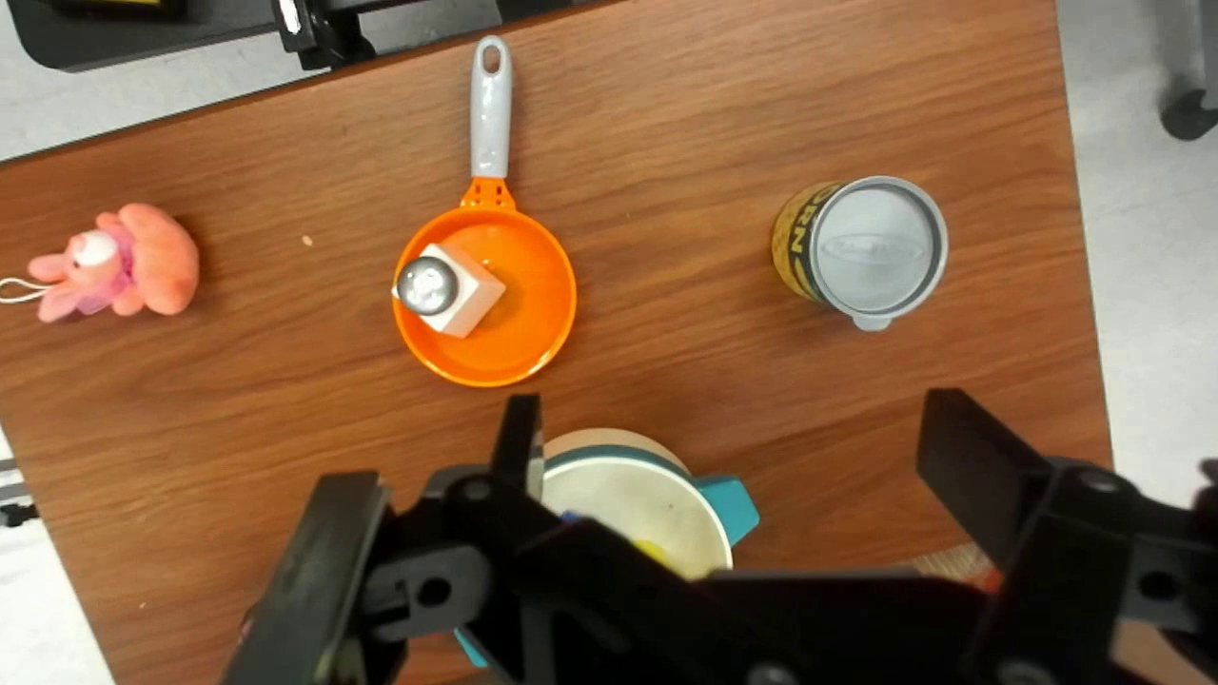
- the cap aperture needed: 2.4 cm
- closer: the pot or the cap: The cap
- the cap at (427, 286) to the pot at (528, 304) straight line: 8.1 cm
